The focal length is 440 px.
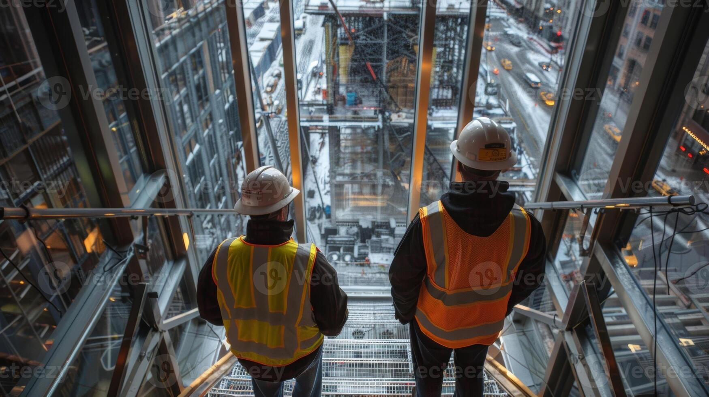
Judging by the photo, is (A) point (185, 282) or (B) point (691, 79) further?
(A) point (185, 282)

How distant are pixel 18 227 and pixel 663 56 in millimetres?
3262

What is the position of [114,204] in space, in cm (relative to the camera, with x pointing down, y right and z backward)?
(4, -152, -277)

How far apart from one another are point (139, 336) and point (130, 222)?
736 mm

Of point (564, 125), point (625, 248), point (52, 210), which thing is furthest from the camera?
point (564, 125)

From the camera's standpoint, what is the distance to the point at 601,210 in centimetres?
265

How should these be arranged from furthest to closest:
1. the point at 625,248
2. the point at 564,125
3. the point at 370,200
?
the point at 370,200 > the point at 564,125 > the point at 625,248

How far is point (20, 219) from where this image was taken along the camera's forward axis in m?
1.61

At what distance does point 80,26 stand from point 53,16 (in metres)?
0.15

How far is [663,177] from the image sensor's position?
7.82ft

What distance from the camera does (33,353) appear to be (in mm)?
2031

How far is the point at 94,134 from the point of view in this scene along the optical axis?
252cm

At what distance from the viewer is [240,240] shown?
209 centimetres

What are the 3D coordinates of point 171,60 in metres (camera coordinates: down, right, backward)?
(-1.11, -1.47, -3.52)

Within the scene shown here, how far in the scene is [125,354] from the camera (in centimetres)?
250

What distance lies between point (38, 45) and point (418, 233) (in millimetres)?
2110

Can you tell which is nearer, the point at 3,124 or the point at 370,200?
the point at 3,124

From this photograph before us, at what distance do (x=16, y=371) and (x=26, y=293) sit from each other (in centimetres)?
34

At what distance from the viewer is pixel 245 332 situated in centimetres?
216

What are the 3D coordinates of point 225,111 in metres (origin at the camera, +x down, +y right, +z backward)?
(-0.81, -1.19, -4.04)

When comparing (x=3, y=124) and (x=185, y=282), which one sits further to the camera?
(x=185, y=282)

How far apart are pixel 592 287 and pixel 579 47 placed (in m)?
1.82

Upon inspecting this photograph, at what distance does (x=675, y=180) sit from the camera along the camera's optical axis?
7.40ft
